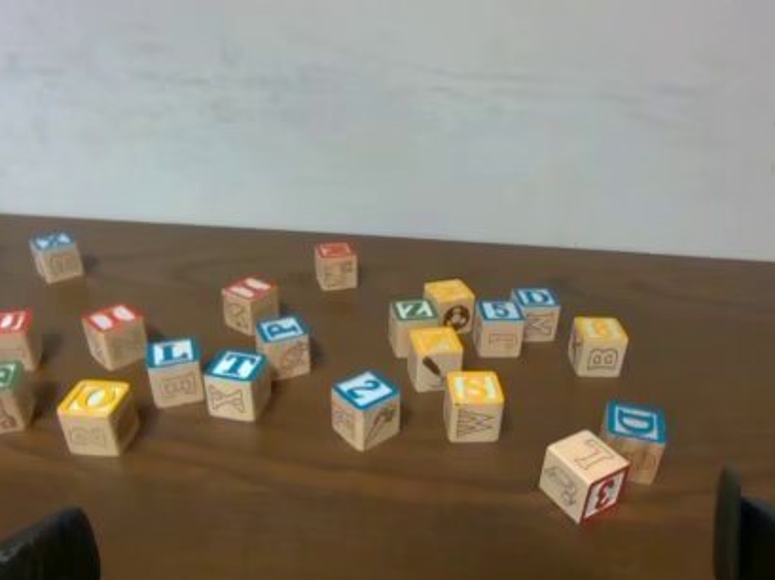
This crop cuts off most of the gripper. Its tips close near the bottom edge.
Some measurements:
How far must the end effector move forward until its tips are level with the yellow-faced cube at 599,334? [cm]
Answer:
30.1 cm
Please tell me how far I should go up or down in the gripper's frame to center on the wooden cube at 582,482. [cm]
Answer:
down: 11.8 cm
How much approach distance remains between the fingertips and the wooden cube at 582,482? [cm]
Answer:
17.3 cm
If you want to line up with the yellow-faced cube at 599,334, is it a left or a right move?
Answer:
right
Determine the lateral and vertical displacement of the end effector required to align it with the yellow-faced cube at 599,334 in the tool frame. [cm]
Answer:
right: 12.9 cm, then down: 9.5 cm
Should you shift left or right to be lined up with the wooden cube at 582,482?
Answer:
right
